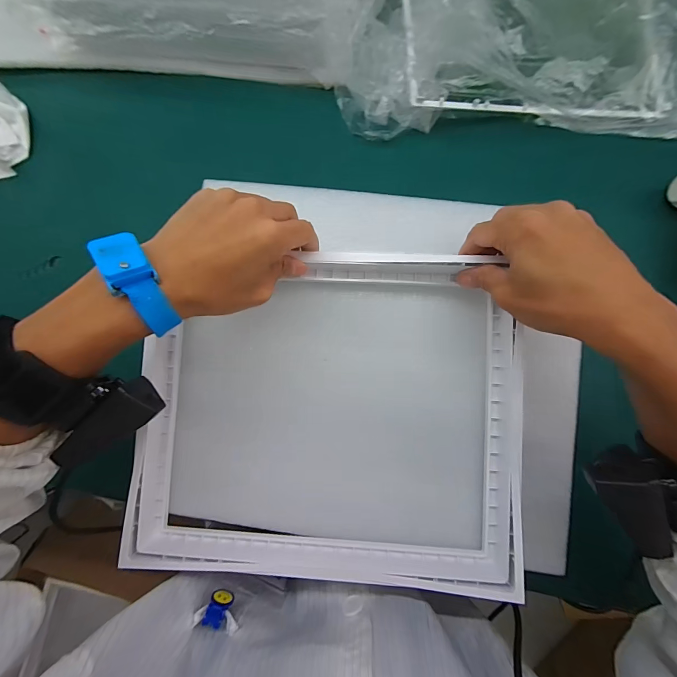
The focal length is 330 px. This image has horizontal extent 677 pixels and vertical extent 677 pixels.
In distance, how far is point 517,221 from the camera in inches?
8.80

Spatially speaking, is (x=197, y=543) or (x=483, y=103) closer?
(x=197, y=543)

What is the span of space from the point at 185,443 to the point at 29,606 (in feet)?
0.470

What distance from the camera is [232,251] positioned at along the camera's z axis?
0.702ft

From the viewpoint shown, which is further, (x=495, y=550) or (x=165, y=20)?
(x=165, y=20)

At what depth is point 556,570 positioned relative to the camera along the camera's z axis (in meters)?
0.286

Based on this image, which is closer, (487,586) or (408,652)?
(408,652)

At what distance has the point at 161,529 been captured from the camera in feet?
0.970

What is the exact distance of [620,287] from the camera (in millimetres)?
197

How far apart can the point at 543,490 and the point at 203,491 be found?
0.323 m

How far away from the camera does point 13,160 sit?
1.179 feet

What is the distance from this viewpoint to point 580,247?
0.206 metres

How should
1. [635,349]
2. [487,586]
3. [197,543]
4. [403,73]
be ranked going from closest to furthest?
[635,349], [487,586], [197,543], [403,73]

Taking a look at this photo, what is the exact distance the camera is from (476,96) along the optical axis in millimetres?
321

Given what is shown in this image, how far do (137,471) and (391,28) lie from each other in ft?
1.558

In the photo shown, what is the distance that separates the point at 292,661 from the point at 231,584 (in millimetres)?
95

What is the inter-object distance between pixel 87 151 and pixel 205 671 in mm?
487

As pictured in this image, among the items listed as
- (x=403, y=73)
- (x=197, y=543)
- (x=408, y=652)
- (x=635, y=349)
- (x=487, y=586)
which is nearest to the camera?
(x=635, y=349)

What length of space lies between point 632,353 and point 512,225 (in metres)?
0.104

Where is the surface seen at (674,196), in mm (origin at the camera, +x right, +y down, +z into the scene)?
(315, -133, 321)

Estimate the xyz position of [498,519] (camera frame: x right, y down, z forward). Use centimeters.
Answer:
(13.6, 15.5, 28.0)

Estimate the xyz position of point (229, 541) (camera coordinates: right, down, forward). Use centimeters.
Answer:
(-9.6, 18.0, 28.8)

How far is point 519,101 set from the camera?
0.316 meters
